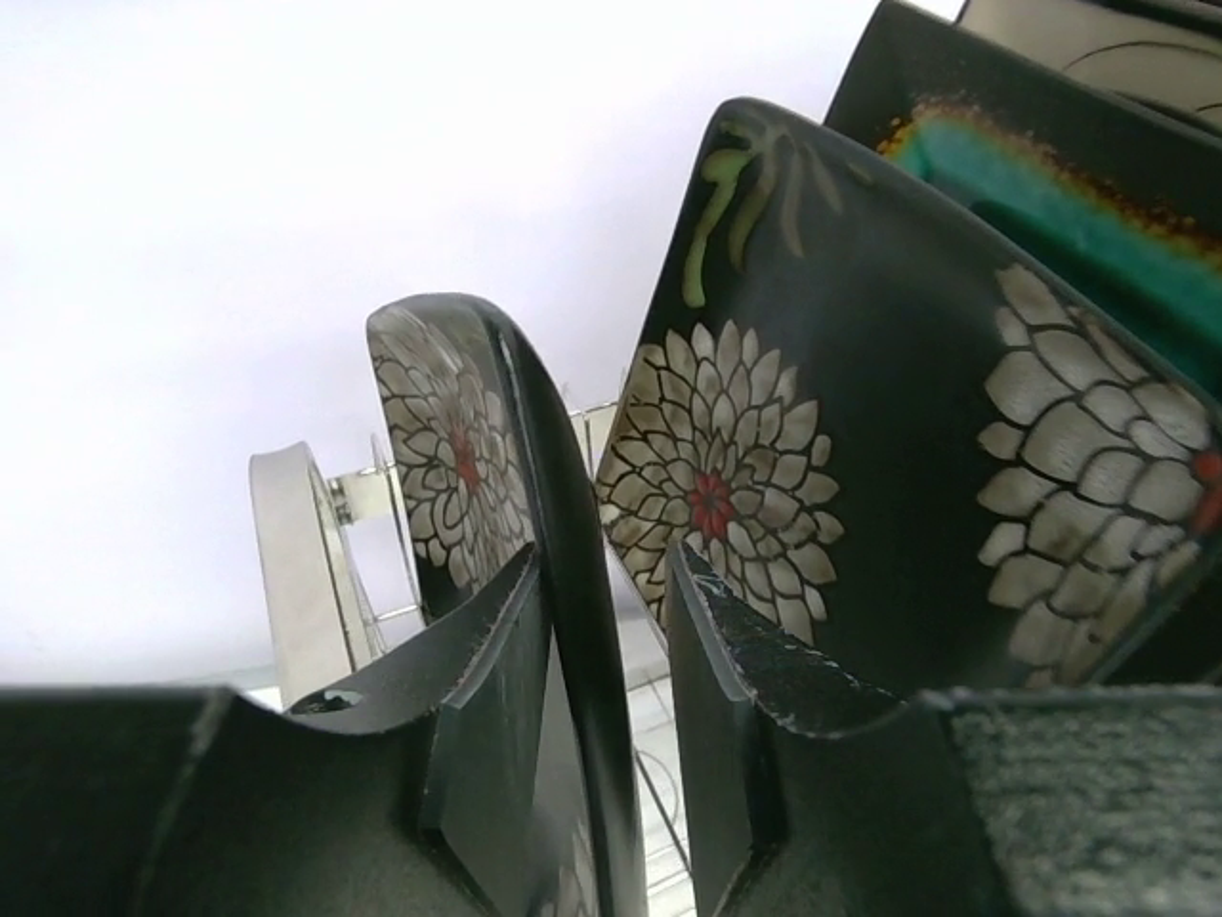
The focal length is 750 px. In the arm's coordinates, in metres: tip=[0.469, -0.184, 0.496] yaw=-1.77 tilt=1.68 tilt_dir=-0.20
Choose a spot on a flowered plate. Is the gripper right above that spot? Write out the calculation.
Flowered plate: pixel (905, 440)
Going straight down, the gripper lands at: (606, 556)
Error right in the picture ≈ 0.085 m
Error up in the picture ≈ 0.064 m
Picture right, in the arm's axes = (cos(yaw), sin(yaw)) = (cos(-1.77), sin(-1.77)) = (-0.198, -0.980)
Picture up, in the arm's axes = (-sin(yaw), cos(yaw)) = (0.980, -0.198)
Move = error right × picture right + error up × picture up = 0.085 × (-0.198, -0.980) + 0.064 × (0.980, -0.198) = (0.046, -0.096) m
Goal = tip + move = (0.469, -0.184) + (0.046, -0.096) = (0.515, -0.280) m
Length of the move = √(0.046² + (-0.096)²) = 0.106 m
Lined up (within 0.02 m)? 0.106 ≥ 0.02, so no
